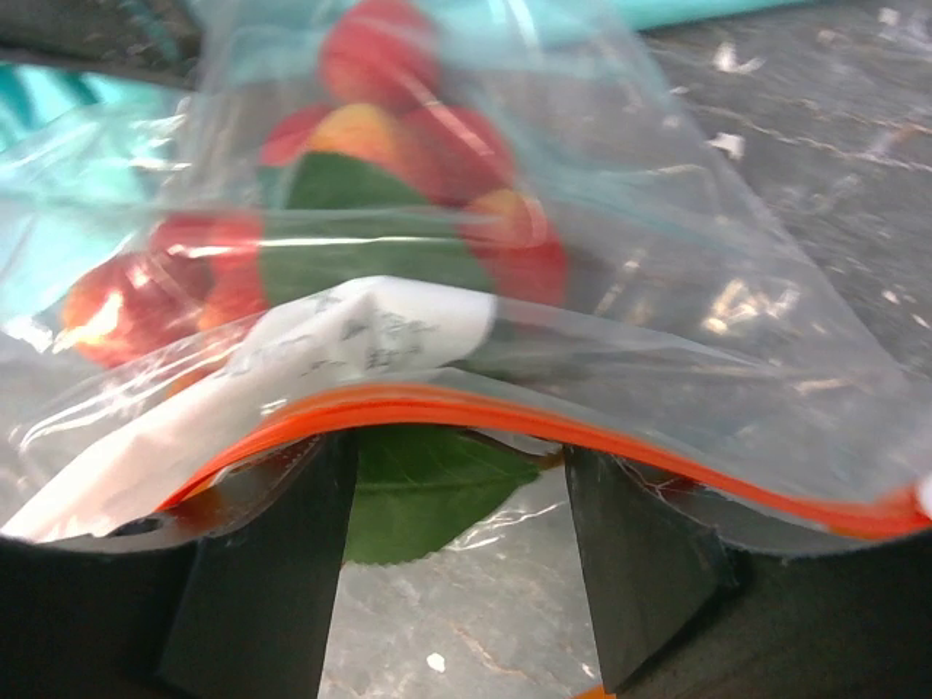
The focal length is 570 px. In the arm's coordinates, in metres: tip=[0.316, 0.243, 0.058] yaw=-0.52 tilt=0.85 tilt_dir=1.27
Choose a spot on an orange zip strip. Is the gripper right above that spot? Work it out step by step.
Orange zip strip: at (383, 404)
Going straight down, the gripper lands at: (458, 415)
Gap right in the picture ≈ -0.013 m
Gap up in the picture ≈ 0.005 m
Picture right, in the arm's axes = (cos(yaw), sin(yaw)) = (cos(-0.52), sin(-0.52)) = (0.868, -0.497)
Picture up, in the arm's axes = (-sin(yaw), cos(yaw)) = (0.497, 0.868)
Move = gap right × picture right + gap up × picture up = -0.013 × (0.868, -0.497) + 0.005 × (0.497, 0.868) = (-0.009, 0.011) m
Goal = tip + move = (0.316, 0.243) + (-0.009, 0.011) = (0.307, 0.254) m
Distance to move = √((-0.009)² + 0.011²) = 0.014 m
Lined up (within 0.02 m)? 0.014 < 0.02, so yes
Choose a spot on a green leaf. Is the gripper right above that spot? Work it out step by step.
Green leaf: at (428, 481)
Going straight down, the gripper lands at: (458, 415)
Gap right in the picture ≈ -0.013 m
Gap up in the picture ≈ -0.024 m
Picture right, in the arm's axes = (cos(yaw), sin(yaw)) = (cos(-0.52), sin(-0.52)) = (0.868, -0.497)
Picture up, in the arm's axes = (-sin(yaw), cos(yaw)) = (0.497, 0.868)
Move = gap right × picture right + gap up × picture up = -0.013 × (0.868, -0.497) + (-0.024) × (0.497, 0.868) = (-0.023, -0.014) m
Goal = tip + move = (0.316, 0.243) + (-0.023, -0.014) = (0.293, 0.229) m
Distance to move = √((-0.023)² + (-0.014)²) = 0.027 m
Lined up (within 0.02 m)? 0.027 ≥ 0.02, so no
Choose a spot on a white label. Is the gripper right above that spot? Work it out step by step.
White label: at (373, 326)
Going straight down, the gripper lands at: (458, 415)
Gap right in the picture ≈ -0.018 m
Gap up in the picture ≈ 0.023 m
Picture right, in the arm's axes = (cos(yaw), sin(yaw)) = (cos(-0.52), sin(-0.52)) = (0.868, -0.497)
Picture up, in the arm's axes = (-sin(yaw), cos(yaw)) = (0.497, 0.868)
Move = gap right × picture right + gap up × picture up = -0.018 × (0.868, -0.497) + 0.023 × (0.497, 0.868) = (-0.004, 0.029) m
Goal = tip + move = (0.316, 0.243) + (-0.004, 0.029) = (0.312, 0.272) m
Distance to move = √((-0.004)² + 0.029²) = 0.029 m
Lined up (within 0.02 m)? 0.029 ≥ 0.02, so no
